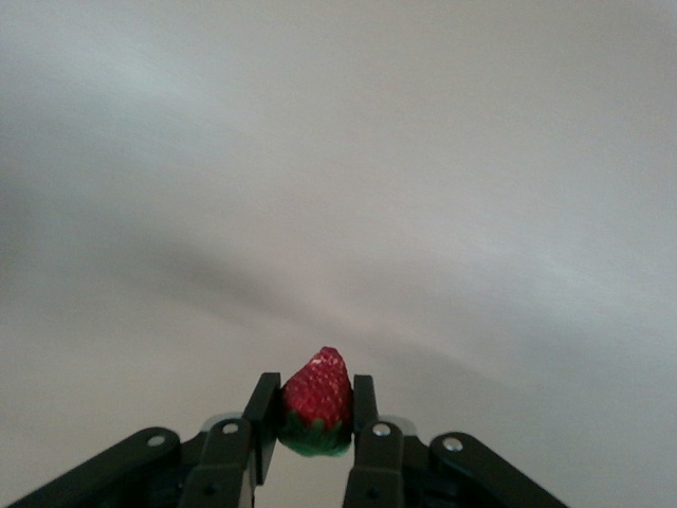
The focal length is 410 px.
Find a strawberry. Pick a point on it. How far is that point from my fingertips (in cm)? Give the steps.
Where the fingertips would meet: pixel (316, 413), depth ~ 16.4 cm
Strawberry: pixel (318, 392), depth ~ 14.1 cm
Ahead = object depth - fingertip depth = 14.1 - 16.4 = -2.3 cm
Right of the fingertips ~ 0.2 cm
Down from the fingertips ~ -1.6 cm
Straight-line distance = sqrt(ahead**2 + right**2 + down**2) = sqrt((-2.3)**2 + 0.2**2 + (-1.6)**2) = 2.8 cm
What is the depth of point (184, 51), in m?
0.245
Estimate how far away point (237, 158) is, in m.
0.255
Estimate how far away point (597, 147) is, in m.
0.255
